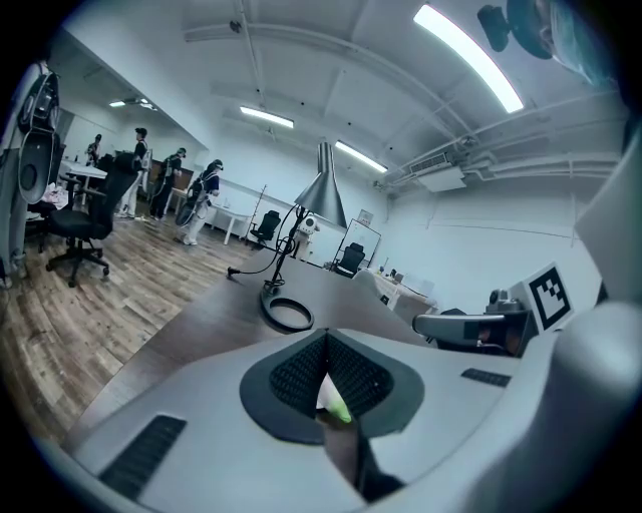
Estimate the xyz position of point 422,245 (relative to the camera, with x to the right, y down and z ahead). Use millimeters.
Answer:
(2209, -223, 3019)

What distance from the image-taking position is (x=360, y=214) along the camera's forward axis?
4.475 metres

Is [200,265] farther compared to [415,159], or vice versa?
[415,159]

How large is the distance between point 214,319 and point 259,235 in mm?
3814

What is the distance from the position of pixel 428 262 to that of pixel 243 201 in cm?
471.5

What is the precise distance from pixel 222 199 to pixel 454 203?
5.610 metres

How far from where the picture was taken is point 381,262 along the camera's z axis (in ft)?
13.610

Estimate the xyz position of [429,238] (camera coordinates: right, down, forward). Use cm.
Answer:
(231.3, -37.1, 289.6)

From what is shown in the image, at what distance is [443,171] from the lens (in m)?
2.146

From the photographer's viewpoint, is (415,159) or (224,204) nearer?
(415,159)

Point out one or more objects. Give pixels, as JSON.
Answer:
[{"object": "green stem", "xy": [339, 407]}]

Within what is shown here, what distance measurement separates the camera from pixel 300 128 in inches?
121.13

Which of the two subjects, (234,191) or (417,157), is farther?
(234,191)

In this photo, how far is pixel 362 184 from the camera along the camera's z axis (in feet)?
14.296

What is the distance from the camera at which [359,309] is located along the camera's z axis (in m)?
0.647

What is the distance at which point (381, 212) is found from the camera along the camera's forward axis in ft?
15.130

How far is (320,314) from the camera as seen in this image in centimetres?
48.4

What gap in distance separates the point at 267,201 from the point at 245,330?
4.274 m
